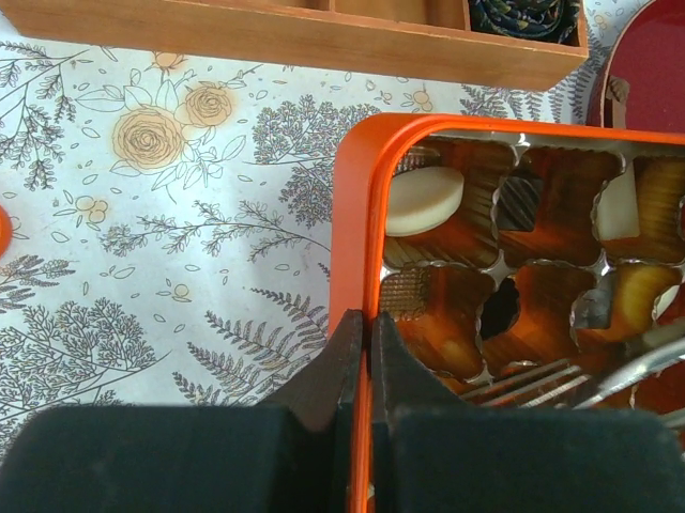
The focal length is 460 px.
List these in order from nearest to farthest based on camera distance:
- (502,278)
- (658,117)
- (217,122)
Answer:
(502,278) → (217,122) → (658,117)

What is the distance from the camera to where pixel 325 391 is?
82mm

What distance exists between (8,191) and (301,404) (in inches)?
10.29

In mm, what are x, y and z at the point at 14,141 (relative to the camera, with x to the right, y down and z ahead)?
(-180, -63, 266)

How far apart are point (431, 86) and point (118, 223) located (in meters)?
0.222

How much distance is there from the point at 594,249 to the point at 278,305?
0.570 ft

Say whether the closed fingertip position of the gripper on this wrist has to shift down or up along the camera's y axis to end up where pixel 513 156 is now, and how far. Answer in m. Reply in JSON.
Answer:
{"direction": "up", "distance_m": 0.056}

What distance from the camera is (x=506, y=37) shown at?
0.283 m

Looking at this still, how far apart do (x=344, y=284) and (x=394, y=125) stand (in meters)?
0.060

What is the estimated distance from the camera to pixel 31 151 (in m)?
0.267

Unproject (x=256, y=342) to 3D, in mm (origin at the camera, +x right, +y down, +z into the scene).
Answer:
(-50, 50, 272)

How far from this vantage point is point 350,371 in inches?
3.69

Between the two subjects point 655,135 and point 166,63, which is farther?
point 166,63

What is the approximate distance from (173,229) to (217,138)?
0.203 ft

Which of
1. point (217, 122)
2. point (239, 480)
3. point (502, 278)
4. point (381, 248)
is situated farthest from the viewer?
point (217, 122)

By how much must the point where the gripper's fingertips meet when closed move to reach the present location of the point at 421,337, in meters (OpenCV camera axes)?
(0.024, 0.013, 0.042)

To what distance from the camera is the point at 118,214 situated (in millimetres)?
270

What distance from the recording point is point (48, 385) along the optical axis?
0.819ft

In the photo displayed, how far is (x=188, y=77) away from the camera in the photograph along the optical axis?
290mm

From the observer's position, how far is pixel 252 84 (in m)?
0.297

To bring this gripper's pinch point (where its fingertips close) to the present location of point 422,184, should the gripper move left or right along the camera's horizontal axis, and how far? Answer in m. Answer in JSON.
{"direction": "right", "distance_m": 0.021}

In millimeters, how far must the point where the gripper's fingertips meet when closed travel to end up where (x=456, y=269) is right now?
53

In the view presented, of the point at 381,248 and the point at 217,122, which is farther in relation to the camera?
the point at 217,122

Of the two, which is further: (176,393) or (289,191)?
(289,191)

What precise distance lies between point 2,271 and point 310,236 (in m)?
0.165

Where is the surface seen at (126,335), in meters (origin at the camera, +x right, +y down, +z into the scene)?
(-0.118, 0.043, 0.260)

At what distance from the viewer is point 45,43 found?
0.278 m
